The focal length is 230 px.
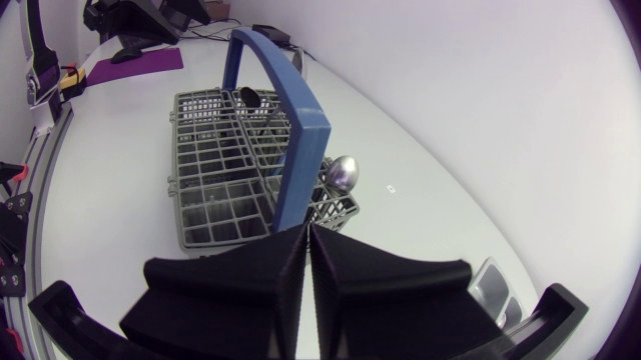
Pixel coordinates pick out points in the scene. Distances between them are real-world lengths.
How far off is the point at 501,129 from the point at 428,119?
229 millimetres

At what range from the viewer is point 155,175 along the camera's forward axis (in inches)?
11.30

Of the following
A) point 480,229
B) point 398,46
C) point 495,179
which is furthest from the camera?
point 398,46

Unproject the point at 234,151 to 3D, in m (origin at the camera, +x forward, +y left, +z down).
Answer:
(0.196, 0.068, -0.015)

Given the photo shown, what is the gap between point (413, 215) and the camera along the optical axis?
39.0cm

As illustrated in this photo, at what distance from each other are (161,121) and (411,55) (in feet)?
2.250

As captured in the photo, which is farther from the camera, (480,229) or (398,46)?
(398,46)

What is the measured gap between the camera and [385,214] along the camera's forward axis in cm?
37.1

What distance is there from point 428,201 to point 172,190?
45.5 cm

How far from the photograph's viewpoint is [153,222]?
0.778 feet

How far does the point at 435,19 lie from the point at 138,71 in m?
0.885

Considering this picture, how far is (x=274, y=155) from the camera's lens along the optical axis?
0.201 metres

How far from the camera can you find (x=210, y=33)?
921mm

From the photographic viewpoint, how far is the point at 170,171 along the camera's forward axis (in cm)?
30.2

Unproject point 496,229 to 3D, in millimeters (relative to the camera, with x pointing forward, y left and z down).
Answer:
(438, -487, 161)

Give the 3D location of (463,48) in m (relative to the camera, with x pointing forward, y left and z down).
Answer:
(0.449, -0.409, -0.324)

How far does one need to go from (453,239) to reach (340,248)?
42.3 cm

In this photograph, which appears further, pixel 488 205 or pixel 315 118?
pixel 488 205

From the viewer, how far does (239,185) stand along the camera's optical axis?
0.556 feet

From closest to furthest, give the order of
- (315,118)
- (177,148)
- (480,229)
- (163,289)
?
1. (163,289)
2. (315,118)
3. (177,148)
4. (480,229)

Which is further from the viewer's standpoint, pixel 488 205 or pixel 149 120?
pixel 488 205

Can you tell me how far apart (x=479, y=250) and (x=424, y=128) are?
15.30 inches

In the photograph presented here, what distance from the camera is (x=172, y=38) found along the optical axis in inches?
6.43
